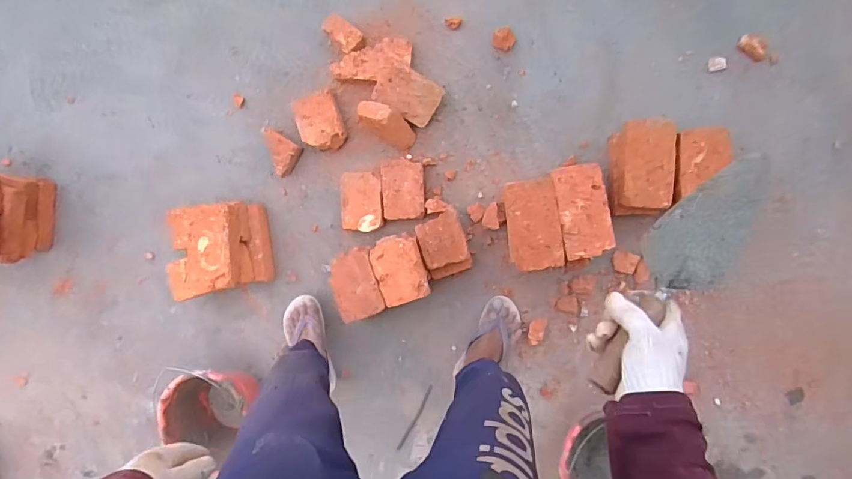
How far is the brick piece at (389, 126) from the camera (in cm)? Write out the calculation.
Opposite edges: (359, 103), (413, 144)
Real span ~ 16.9 cm
Apparent span = sqrt((413 - 359)**2 + (144 - 103)**2) = 68 px
Focal length ~ 460 px
Distance from the camera = focal length * real span / apparent span = 460 * 16.9 / 68 = 114.3 cm
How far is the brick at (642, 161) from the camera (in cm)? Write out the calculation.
Opposite edges: (642, 119), (642, 214)
Real span ~ 21.8 cm
Apparent span = 214 - 119 = 95 px
Distance from the camera = focal length * real span / apparent span = 460 * 21.8 / 95 = 105.6 cm
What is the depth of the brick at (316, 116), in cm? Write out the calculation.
Opposite edges: (312, 93), (335, 150)
Real span ~ 15.6 cm
Apparent span = sqrt((335 - 312)**2 + (150 - 93)**2) = 61 px
Distance from the camera = focal length * real span / apparent span = 460 * 15.6 / 61 = 117.6 cm
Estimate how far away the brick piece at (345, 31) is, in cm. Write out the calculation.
Opposite edges: (327, 16), (358, 48)
Real span ~ 11.0 cm
Apparent span = sqrt((358 - 327)**2 + (48 - 16)**2) = 45 px
Distance from the camera = focal length * real span / apparent span = 460 * 11.0 / 45 = 112.4 cm
